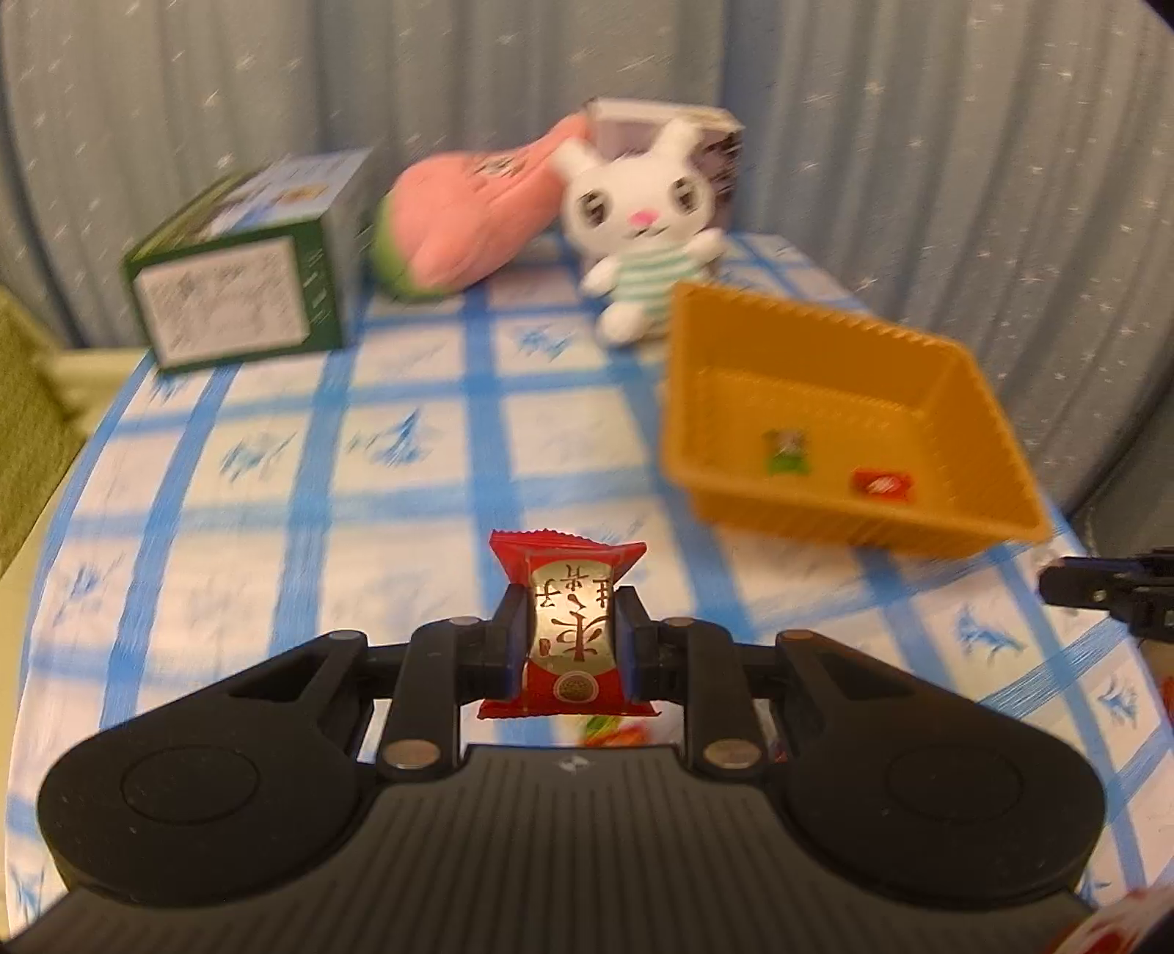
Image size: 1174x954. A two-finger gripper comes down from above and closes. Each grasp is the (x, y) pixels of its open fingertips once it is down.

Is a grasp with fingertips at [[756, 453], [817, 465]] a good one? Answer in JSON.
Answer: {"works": true}

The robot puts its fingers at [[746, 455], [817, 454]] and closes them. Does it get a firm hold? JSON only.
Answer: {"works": true}

